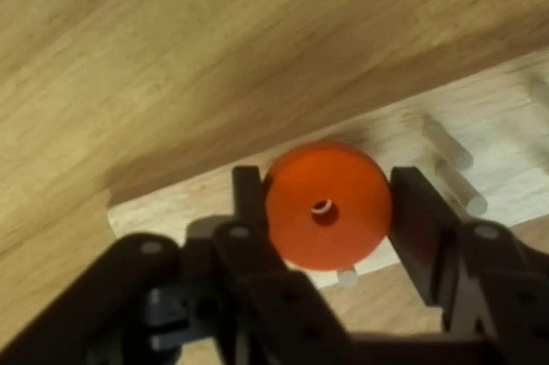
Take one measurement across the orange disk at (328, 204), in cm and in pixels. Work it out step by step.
Actual size ≈ 3.7 cm
Endpoints: (328, 141), (328, 271)
Size in pixels = 271 − 141 = 130 px
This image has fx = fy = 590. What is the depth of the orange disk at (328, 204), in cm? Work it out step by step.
Depth = focal length × actual size / size in pixels = 590 × 3.7 / 130 = 16.8 cm
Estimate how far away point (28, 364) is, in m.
0.087
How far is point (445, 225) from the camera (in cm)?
13.2
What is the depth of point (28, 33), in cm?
19.0
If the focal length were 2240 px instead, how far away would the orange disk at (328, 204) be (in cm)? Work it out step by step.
Depth = focal length × actual size / size in pixels = 2240 × 3.7 / 130 = 63.8 cm
